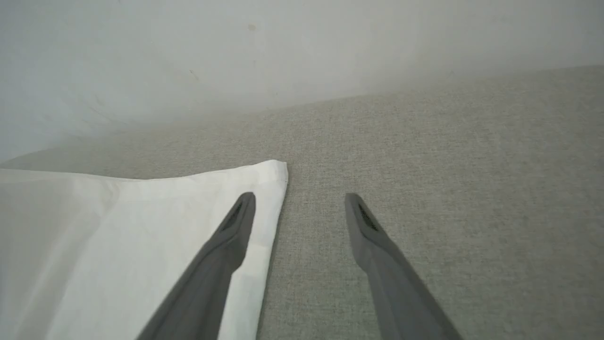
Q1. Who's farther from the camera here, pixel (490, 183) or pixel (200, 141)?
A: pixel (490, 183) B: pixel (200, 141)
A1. B: pixel (200, 141)

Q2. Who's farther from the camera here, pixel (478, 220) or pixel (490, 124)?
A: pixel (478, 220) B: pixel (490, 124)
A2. B: pixel (490, 124)

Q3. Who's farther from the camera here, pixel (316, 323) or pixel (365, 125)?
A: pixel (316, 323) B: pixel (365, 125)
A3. B: pixel (365, 125)

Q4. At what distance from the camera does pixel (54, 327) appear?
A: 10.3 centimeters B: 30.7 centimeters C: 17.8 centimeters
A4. C: 17.8 centimeters

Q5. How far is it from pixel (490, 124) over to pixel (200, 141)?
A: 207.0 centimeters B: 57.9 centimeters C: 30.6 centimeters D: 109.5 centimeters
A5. C: 30.6 centimeters

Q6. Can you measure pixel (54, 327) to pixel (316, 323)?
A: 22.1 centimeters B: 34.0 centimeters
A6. A: 22.1 centimeters

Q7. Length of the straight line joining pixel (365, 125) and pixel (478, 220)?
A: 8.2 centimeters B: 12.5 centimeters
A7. B: 12.5 centimeters

